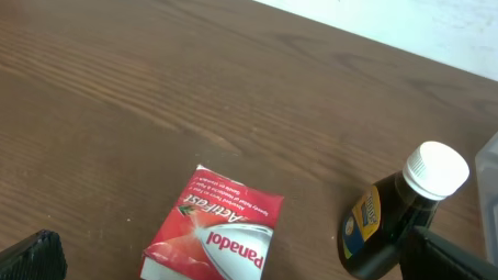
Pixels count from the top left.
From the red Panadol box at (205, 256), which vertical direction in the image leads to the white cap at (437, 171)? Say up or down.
up
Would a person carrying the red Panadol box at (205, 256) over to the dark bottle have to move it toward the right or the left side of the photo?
right
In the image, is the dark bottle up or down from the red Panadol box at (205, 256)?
up
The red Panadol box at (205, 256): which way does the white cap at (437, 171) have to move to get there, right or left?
left
